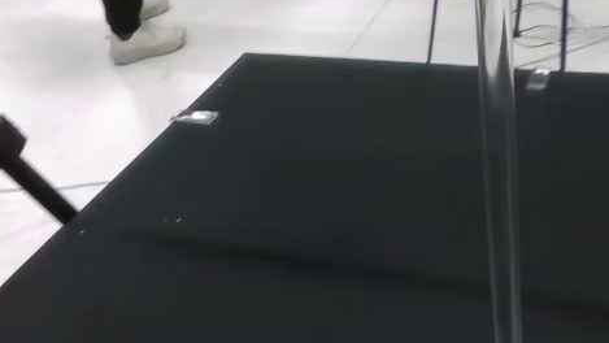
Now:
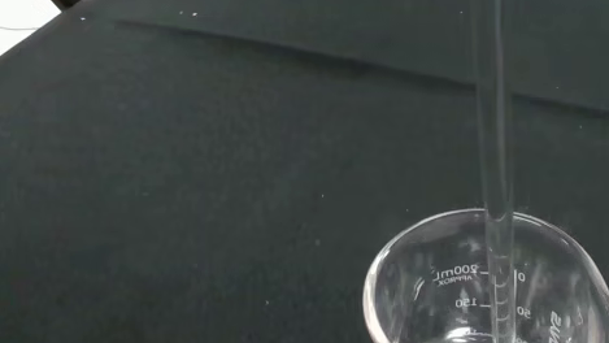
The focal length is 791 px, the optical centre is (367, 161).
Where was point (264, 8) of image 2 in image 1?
[236, 212]
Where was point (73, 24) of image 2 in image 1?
[74, 238]
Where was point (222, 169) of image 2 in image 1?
out of view
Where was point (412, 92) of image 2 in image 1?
[366, 282]
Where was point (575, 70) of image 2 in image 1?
[491, 253]
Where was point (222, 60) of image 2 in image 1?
[207, 263]
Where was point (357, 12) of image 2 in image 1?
[314, 211]
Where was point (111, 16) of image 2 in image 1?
[106, 228]
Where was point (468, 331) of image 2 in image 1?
out of view
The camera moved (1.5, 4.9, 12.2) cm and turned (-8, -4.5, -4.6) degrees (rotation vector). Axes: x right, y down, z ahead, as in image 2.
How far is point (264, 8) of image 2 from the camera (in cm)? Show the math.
Same point in image 1: (236, 212)
Lens distortion: small
Corrected for the turn = (236, 212) rotated by (8, 4.5, 4.6) degrees = (300, 93)
Parallax in y = 93 − 8 = 85 px
Pixels from centre = 93 − 161 = -68 px
Depth = (focal length × move down − pixels from centre × move ahead) / parallax = (791 × 4.9 − (-68) × 12.2) / 85 = (3875.9 − (-829.6)) / 85 = 4705.5 / 85 = 55.4 cm
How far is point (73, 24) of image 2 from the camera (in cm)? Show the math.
Same point in image 1: (74, 238)
Lens distortion: small
Corrected for the turn = (74, 238) rotated by (8, 4.5, 4.6) degrees = (143, 106)
Parallax in y = 106 − 24 = 82 px
Pixels from centre = 106 − 161 = -55 px
Depth = (focal length × move down − pixels from centre × move ahead) / parallax = (791 × 4.9 − (-55) × 12.2) / 82 = (3875.9 − (-671)) / 82 = 4546.9 / 82 = 55.4 cm
